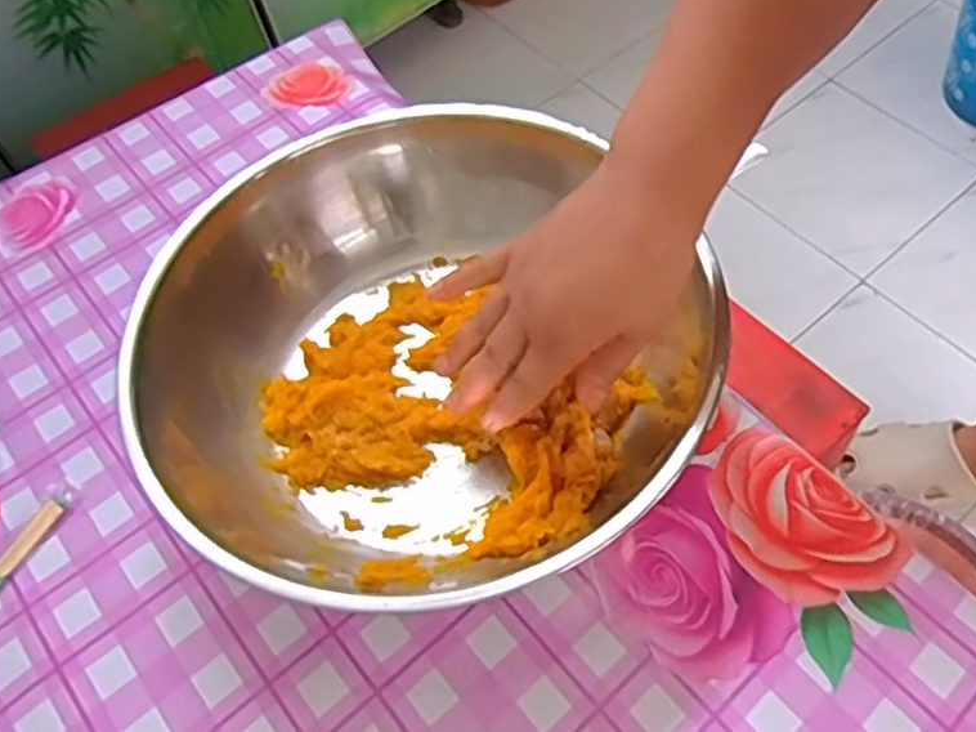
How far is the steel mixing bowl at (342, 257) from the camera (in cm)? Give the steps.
Endpoints: (119, 355), (729, 355)
True span ≈ 34.4 cm
Span in the image = 729 - 119 = 610 px
Focal length ≈ 850 px
Distance = focal length · true span / span in the image = 850 · 34.4 / 610 = 47.9 cm
